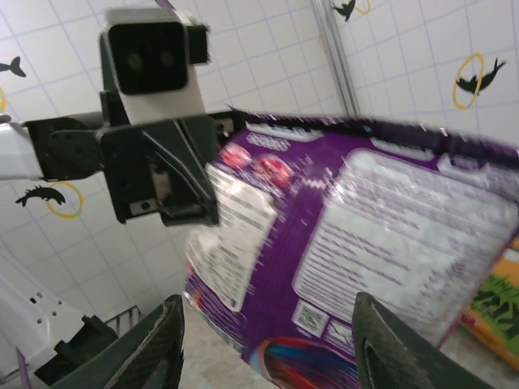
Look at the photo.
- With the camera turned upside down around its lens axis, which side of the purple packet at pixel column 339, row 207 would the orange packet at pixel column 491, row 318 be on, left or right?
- left
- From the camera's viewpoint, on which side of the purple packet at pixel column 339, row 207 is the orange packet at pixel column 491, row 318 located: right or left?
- right
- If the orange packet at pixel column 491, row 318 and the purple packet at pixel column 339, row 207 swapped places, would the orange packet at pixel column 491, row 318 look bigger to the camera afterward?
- yes
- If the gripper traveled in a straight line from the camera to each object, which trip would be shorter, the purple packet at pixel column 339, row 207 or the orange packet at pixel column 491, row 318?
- the purple packet
